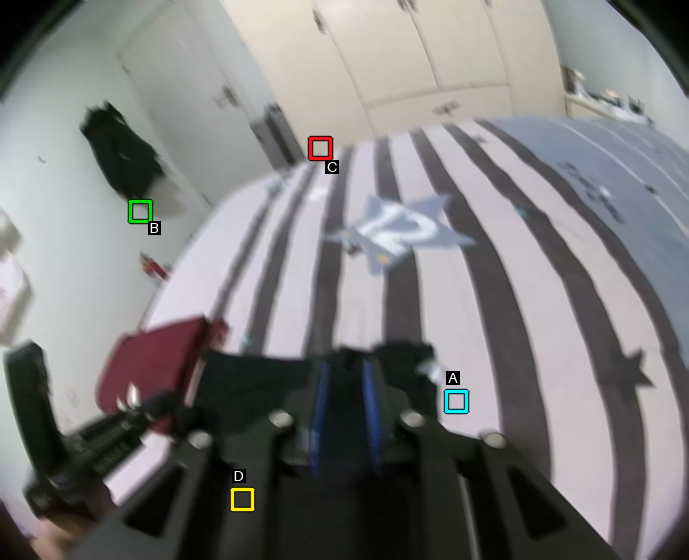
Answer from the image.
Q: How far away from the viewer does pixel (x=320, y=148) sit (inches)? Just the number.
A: 51.7
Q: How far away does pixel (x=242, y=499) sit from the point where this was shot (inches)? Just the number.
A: 1.8
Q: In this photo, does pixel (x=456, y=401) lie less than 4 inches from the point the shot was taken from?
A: No
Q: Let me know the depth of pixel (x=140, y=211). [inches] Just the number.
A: 62.1
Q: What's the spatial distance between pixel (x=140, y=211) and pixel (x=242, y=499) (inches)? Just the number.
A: 92.0
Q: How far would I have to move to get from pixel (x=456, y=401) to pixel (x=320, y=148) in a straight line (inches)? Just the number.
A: 57.1
